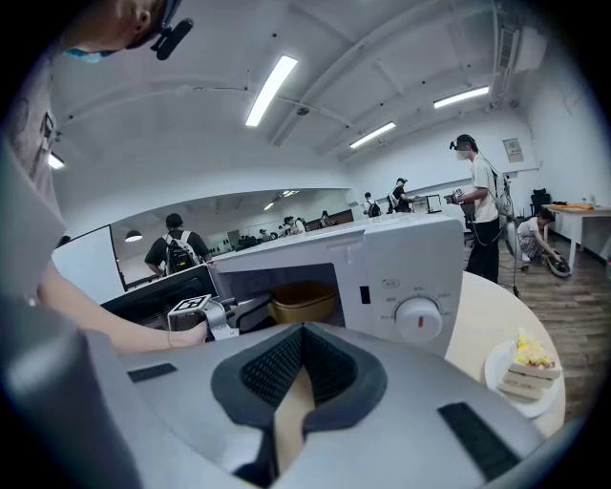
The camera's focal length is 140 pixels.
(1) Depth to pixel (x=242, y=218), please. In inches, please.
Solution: ~189.9 inches
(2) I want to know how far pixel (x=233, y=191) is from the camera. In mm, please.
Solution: ~2642 millimetres
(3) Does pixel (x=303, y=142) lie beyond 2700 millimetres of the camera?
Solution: Yes
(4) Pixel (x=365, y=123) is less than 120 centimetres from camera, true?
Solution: No
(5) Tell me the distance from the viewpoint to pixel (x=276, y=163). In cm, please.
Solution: ~317.6 centimetres
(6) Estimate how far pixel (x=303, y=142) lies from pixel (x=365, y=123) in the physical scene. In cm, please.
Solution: ~170.2 centimetres
